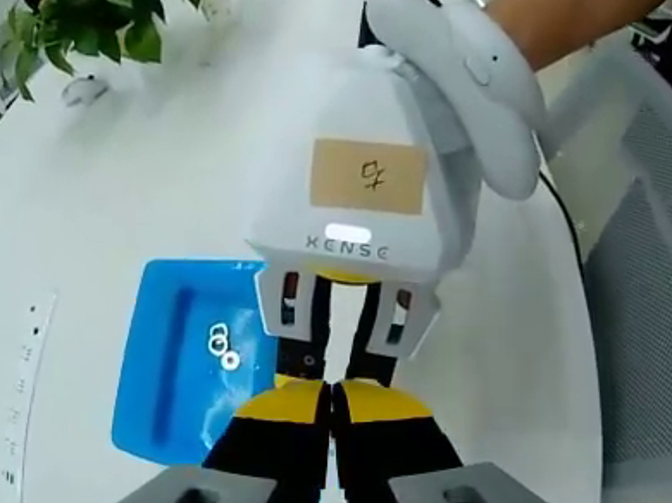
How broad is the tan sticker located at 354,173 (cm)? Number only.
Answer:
1.5
